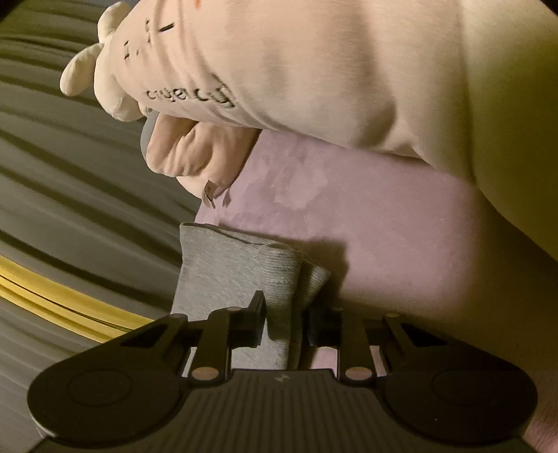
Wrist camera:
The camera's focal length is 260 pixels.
(1) I'd like the distance from the camera to the spot at <286, 39>.
Solution: 5.5 cm.
(2) Could you work out the distance between the spot at <324, 427> and the spot at <468, 255>?
Solution: Best guess: 10.2 cm.
(3) What's the 3D distance the spot at <437, 405> to the spot at <286, 39>?
Solution: Best guess: 9.7 cm.
(4) Estimate the camera's range to the spot at <107, 332>.
Solution: Looks like 109.7 cm.
